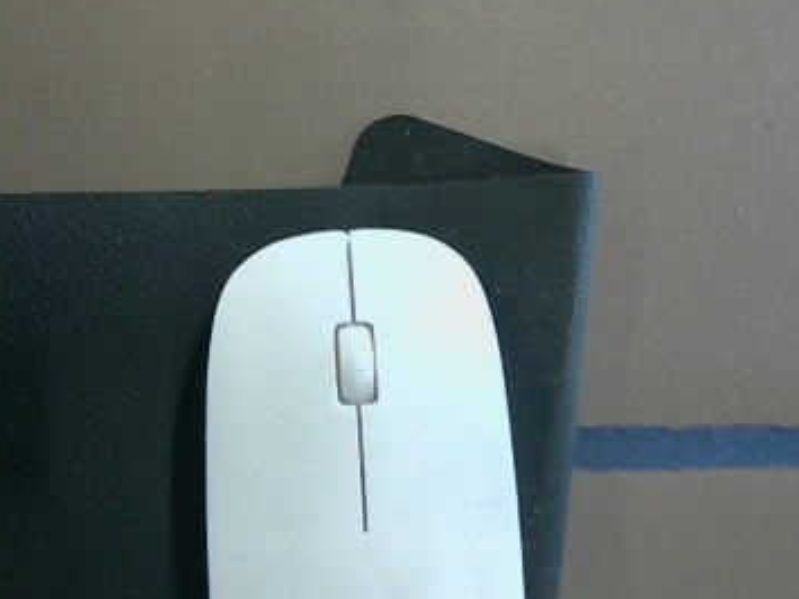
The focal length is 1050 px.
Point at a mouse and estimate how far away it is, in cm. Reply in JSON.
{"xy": [358, 458], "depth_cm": 19.7}
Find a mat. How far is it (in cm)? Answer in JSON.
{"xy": [25, 449], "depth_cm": 20.5}
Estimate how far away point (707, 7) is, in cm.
25.3
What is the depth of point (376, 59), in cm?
23.5
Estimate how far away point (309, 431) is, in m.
0.196
